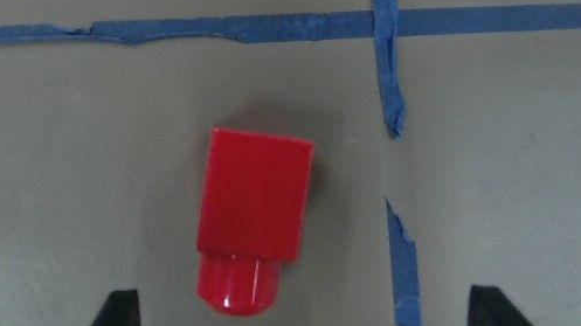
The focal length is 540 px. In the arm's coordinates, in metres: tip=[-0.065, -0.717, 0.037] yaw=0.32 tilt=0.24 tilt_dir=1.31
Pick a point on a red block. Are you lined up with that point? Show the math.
Red block: pixel (248, 217)
Spot straight below the gripper: (281, 274)
Offset right in the picture ≈ -0.015 m
Offset up in the picture ≈ 0.024 m
Picture right, in the arm's axes = (cos(yaw), sin(yaw)) = (cos(0.32), sin(0.32)) = (0.949, 0.315)
Picture up, in the arm's axes = (-sin(yaw), cos(yaw)) = (-0.315, 0.949)
Move = offset right * picture right + offset up * picture up = -0.015 * (0.949, 0.315) + 0.024 * (-0.315, 0.949) = (-0.022, 0.018) m
New position = tip + move = (-0.065, -0.717) + (-0.022, 0.018) = (-0.087, -0.699) m
Distance to move = sqrt((-0.022)^2 + 0.018^2) = 0.028 m
Lined up (within 0.02 m)? 0.028 >= 0.02, so no
